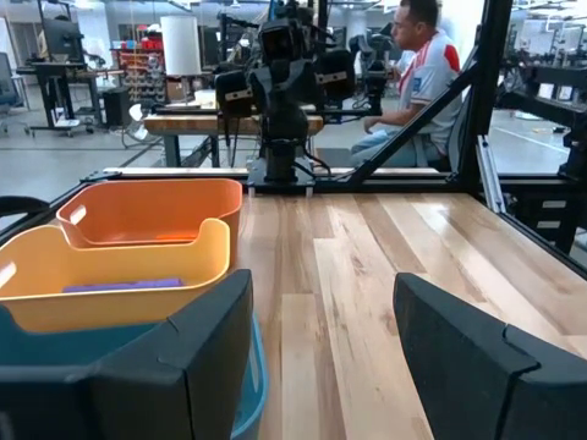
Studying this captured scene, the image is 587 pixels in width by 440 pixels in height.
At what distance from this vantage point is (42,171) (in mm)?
3155

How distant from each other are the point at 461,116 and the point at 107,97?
3901mm

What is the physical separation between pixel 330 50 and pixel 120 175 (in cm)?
49.7

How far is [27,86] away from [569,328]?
5.455m

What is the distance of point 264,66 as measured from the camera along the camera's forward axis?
55.5cm

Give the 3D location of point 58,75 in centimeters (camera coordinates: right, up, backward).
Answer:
(-229.2, 141.2, -385.5)

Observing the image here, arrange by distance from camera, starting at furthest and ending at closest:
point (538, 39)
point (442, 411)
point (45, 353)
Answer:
point (538, 39)
point (45, 353)
point (442, 411)

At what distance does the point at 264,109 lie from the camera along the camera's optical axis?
55.3 cm

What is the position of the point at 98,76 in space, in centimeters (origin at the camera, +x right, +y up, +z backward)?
(-189.0, 139.3, -384.1)

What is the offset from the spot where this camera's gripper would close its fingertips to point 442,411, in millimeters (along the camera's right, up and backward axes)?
(19, -19, 30)

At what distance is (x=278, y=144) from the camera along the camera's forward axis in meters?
0.725

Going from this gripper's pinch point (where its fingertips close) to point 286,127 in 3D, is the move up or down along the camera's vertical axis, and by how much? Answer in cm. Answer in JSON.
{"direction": "up", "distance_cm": 18.0}

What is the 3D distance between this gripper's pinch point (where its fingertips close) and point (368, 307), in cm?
32.4

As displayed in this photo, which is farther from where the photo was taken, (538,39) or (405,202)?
(538,39)

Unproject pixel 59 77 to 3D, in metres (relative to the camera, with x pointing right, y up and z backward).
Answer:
(-2.306, 1.404, -3.899)

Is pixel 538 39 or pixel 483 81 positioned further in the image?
pixel 538 39

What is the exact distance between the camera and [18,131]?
438.9cm

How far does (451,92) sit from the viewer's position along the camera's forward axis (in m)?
0.686

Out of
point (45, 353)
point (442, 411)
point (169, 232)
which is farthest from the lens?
point (169, 232)

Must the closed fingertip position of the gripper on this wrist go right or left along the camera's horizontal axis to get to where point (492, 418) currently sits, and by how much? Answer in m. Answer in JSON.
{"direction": "right", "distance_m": 0.021}

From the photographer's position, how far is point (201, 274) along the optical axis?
42.6 cm

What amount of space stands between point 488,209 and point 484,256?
0.199 meters

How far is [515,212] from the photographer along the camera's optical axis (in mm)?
722

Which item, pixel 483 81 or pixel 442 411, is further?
pixel 483 81

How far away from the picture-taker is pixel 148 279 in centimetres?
42.5

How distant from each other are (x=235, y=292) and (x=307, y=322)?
31.7cm

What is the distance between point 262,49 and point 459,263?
392 millimetres
